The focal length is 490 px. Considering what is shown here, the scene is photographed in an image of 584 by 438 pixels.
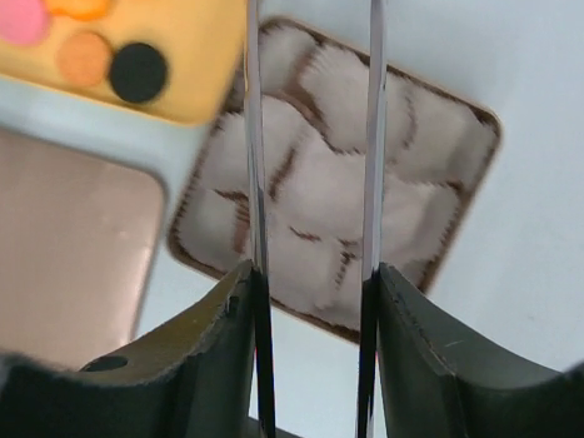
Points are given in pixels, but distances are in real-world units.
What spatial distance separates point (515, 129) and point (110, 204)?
12.65 inches

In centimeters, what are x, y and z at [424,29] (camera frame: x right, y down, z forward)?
(10.0, -14.3, 36.1)

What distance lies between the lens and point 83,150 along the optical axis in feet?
1.305

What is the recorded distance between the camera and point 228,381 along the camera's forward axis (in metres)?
0.092

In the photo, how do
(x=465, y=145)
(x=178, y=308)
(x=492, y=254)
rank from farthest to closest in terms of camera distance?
1. (x=178, y=308)
2. (x=492, y=254)
3. (x=465, y=145)

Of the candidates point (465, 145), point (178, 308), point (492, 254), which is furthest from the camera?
point (178, 308)

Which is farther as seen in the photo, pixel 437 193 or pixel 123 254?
pixel 123 254

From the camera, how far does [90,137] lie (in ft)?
1.300

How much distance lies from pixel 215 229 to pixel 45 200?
0.474 feet

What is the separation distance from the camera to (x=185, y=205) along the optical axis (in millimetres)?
360

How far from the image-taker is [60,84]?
39.1 cm

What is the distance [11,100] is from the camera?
1.311 ft

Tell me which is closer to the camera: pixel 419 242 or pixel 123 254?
pixel 419 242

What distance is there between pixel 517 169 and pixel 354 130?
13.0 centimetres

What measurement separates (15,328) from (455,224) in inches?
14.30

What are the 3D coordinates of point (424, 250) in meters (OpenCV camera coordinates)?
(0.095, 0.023, 0.347)

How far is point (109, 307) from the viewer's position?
16.00 inches

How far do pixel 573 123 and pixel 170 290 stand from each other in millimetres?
341

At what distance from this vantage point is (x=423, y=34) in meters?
0.361

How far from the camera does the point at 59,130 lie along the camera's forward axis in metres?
0.398

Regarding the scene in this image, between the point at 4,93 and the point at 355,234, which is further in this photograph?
the point at 4,93

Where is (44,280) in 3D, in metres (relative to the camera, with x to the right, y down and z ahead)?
(-0.202, 0.050, 0.410)

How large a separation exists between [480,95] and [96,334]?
0.360m
